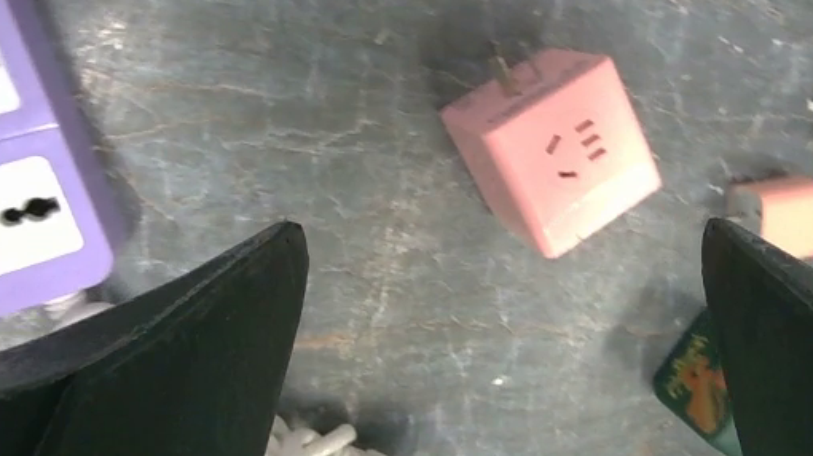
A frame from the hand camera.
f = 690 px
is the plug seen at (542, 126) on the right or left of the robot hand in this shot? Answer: right
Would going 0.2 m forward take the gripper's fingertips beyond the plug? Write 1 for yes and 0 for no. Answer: 1
